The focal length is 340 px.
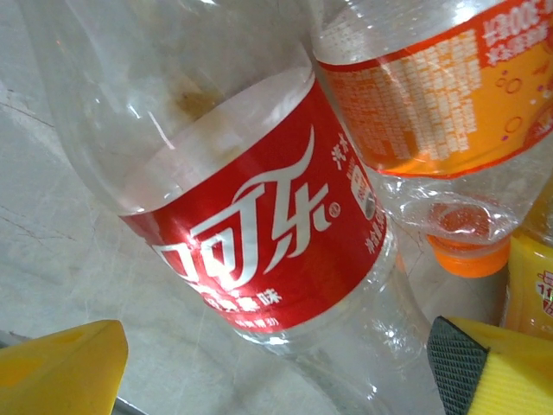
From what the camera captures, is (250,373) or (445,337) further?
(250,373)

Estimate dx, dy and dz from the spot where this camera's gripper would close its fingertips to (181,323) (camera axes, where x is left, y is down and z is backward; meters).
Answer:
(0.041, 0.015, -0.055)

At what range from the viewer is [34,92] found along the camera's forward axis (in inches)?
3.97

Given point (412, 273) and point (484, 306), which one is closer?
point (412, 273)

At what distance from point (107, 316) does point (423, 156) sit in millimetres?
131

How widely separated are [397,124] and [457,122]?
0.014 meters

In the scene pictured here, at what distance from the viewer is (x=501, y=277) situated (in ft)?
0.606

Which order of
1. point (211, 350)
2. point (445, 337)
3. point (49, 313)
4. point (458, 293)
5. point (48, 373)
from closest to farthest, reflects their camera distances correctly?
point (48, 373), point (445, 337), point (49, 313), point (211, 350), point (458, 293)

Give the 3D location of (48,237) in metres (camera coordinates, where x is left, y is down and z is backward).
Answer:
(0.079, 0.010, -0.120)

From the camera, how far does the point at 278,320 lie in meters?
0.082

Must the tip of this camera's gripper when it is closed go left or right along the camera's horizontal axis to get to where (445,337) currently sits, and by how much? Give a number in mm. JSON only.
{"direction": "right", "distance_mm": 42}

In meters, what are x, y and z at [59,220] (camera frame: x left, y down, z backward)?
(0.074, 0.004, -0.118)

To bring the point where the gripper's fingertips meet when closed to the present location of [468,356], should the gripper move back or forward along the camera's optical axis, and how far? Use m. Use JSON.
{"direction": "back", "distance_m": 0.017}

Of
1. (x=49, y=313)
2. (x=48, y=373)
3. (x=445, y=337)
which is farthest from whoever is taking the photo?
(x=49, y=313)

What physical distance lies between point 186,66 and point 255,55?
2.3 cm

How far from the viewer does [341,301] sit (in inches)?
3.24

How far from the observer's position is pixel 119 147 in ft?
0.369

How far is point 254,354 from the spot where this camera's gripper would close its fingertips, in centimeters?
8.1

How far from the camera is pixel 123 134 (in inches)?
4.38

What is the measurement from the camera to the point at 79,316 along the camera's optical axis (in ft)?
0.440

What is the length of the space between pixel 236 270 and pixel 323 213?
22 mm

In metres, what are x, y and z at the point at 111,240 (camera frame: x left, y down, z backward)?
(0.060, 0.012, -0.126)

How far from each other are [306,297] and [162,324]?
9.1 centimetres

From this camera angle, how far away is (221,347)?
158 millimetres

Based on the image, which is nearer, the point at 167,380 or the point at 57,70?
the point at 57,70

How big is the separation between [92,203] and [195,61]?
0.197ft

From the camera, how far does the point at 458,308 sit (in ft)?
0.619
